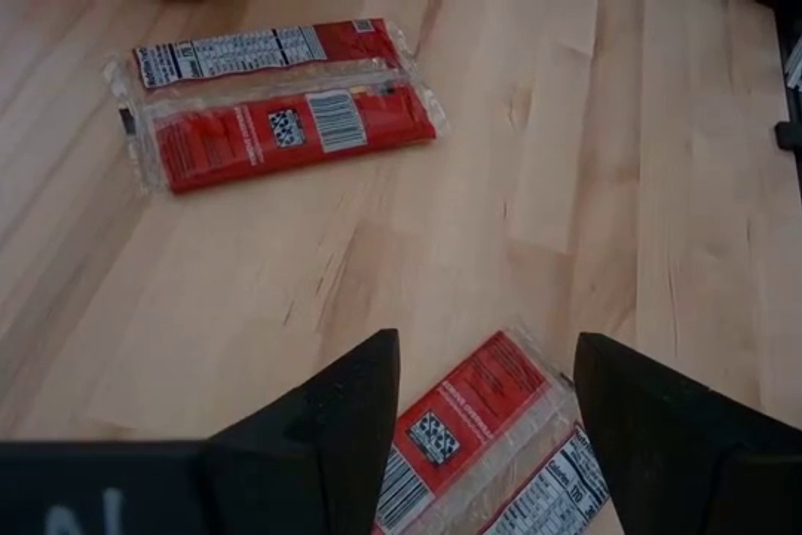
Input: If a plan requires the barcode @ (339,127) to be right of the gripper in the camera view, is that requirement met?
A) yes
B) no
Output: B
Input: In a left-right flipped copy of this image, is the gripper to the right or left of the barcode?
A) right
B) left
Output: B
